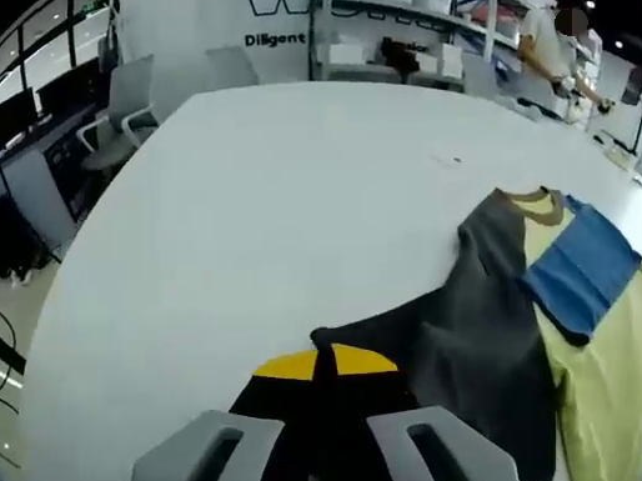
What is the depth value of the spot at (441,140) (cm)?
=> Roughly 39 centimetres.
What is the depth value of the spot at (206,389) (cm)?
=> Roughly 12 centimetres.
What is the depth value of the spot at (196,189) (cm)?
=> Roughly 27 centimetres.
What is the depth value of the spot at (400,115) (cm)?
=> Roughly 48 centimetres.
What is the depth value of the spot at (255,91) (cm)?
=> Roughly 64 centimetres.
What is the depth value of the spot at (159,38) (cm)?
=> Roughly 132 centimetres.
